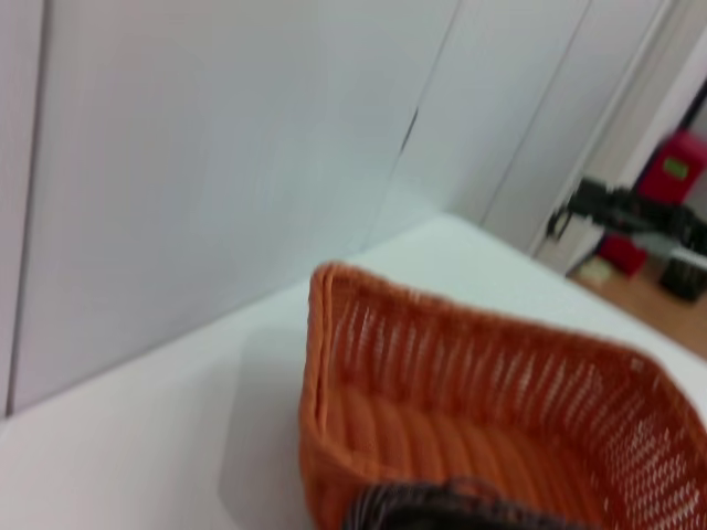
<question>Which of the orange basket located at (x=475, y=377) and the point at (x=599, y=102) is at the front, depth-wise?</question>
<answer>orange basket located at (x=475, y=377)</answer>
